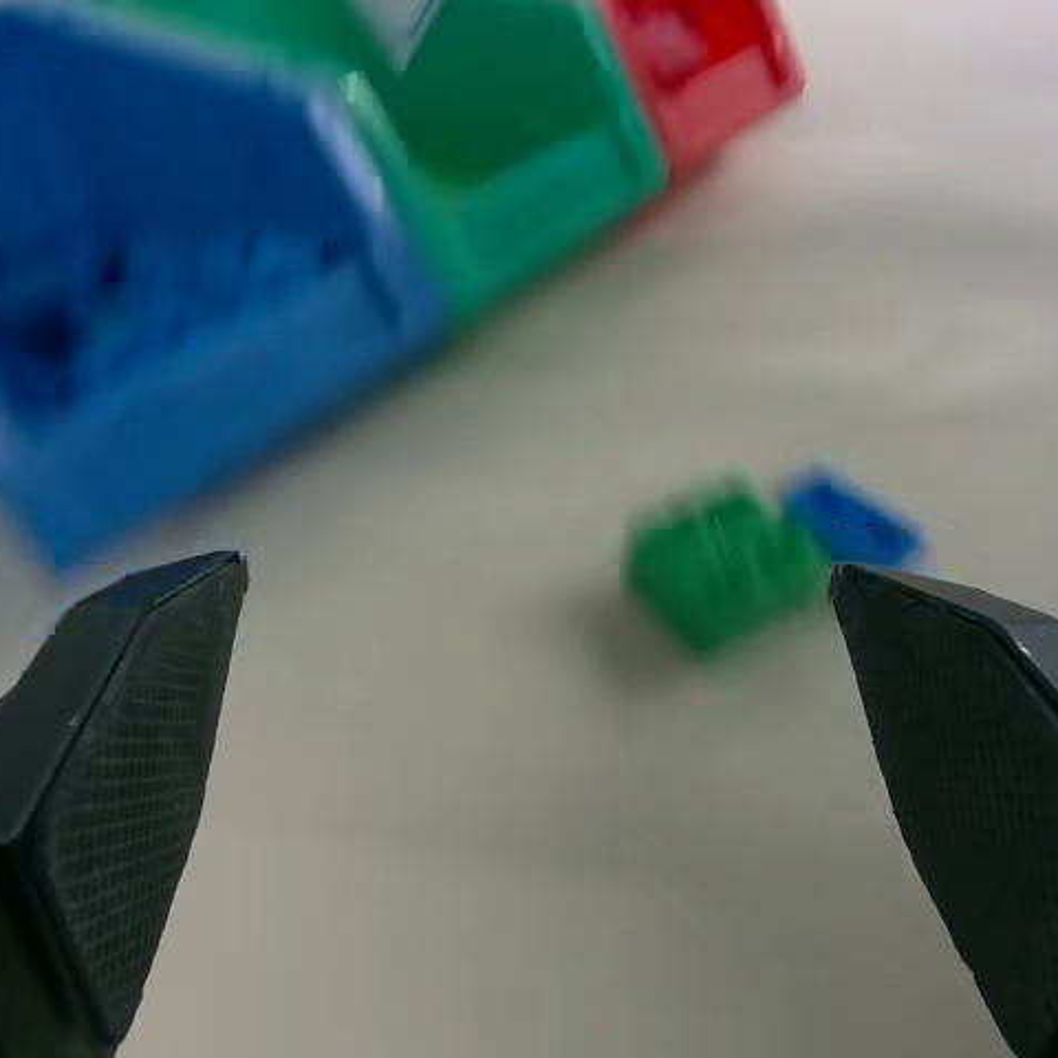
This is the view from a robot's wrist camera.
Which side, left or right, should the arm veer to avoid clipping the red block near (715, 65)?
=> left
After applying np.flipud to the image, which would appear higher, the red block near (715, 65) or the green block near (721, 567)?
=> the green block
